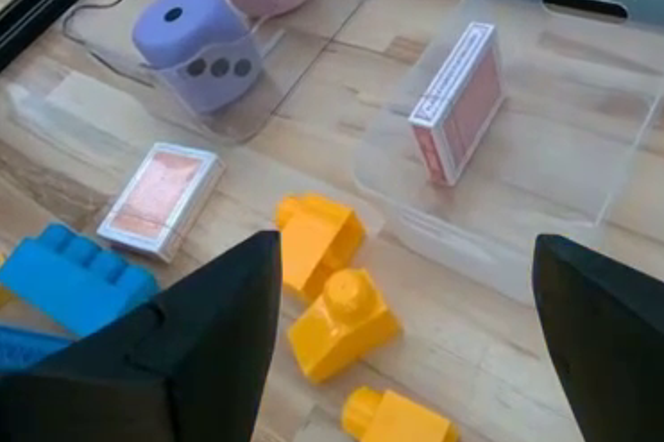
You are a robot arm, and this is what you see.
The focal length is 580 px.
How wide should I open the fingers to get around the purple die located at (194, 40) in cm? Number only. 10.7
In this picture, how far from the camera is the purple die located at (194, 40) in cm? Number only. 46.1
